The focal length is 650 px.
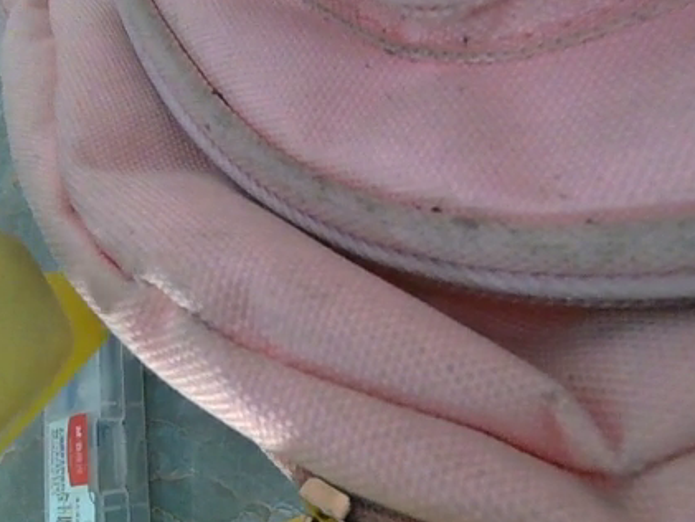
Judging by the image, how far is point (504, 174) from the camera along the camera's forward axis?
7.3cm

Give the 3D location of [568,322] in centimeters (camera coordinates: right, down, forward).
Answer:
(2.5, 0.7, 7.3)

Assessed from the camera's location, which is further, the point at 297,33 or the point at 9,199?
the point at 9,199

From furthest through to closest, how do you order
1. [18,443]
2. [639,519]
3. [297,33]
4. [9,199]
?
1. [9,199]
2. [18,443]
3. [297,33]
4. [639,519]

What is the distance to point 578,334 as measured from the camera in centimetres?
7.2

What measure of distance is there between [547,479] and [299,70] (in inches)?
2.27

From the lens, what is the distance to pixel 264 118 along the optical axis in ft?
0.278

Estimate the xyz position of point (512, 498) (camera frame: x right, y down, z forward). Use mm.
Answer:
(16, 23, 62)

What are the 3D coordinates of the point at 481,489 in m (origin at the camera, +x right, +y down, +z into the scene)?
(0.013, 0.023, 0.062)

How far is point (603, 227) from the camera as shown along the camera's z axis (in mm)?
67

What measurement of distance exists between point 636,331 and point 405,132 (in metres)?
0.035

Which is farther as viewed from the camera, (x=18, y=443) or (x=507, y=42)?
(x=18, y=443)

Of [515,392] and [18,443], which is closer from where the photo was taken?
[515,392]

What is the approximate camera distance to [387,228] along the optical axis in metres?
0.076

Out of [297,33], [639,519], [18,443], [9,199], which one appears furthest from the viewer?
[9,199]

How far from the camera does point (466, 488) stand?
0.205 feet

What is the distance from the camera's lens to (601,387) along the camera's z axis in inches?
2.70

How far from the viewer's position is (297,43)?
0.284ft

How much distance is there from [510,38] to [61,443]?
0.210 metres

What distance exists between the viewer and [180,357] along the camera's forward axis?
79 mm
